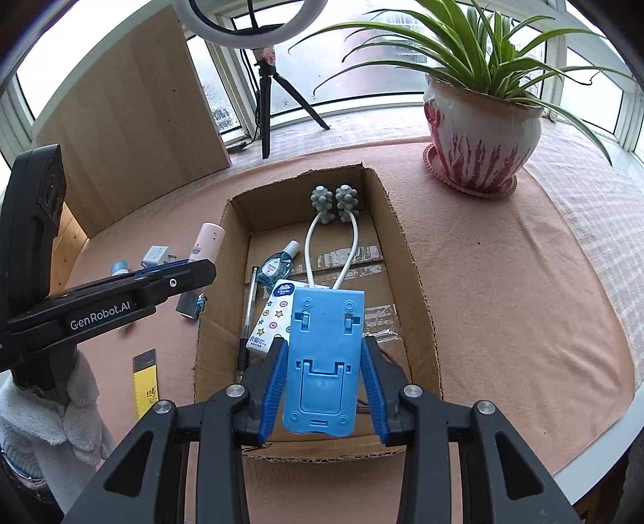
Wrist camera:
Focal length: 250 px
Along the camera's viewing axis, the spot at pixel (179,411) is 6.8 cm out.
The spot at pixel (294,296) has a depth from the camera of 12.6 cm.
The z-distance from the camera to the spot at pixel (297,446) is 16.4 cm.
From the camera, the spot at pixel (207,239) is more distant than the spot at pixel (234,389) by 8.9 cm.
